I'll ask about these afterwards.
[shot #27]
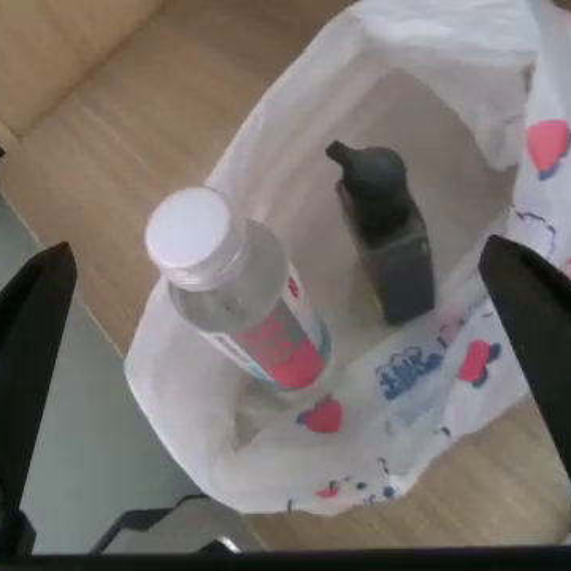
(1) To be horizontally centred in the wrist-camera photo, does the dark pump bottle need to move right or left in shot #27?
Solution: left
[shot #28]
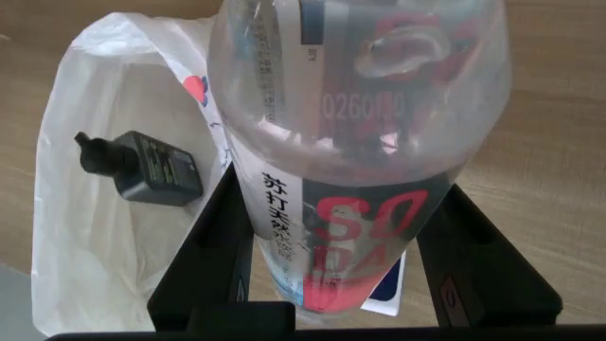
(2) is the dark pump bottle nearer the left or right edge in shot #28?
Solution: left
